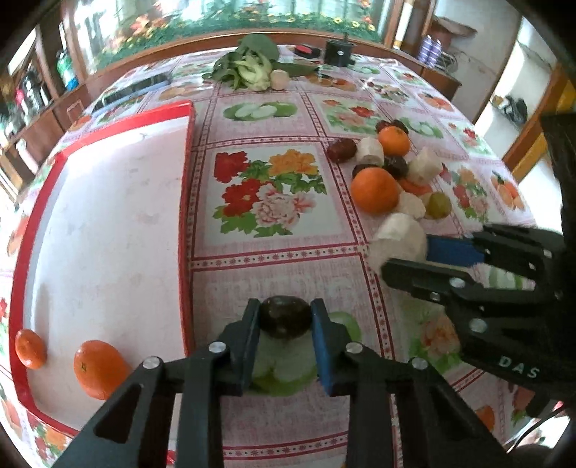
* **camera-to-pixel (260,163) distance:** 0.18 metres
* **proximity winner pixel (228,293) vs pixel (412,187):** pixel (228,293)
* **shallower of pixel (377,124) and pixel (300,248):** pixel (300,248)
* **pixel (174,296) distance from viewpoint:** 0.12 metres
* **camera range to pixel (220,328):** 0.12 metres
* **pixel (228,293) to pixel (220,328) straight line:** 0.02 metres
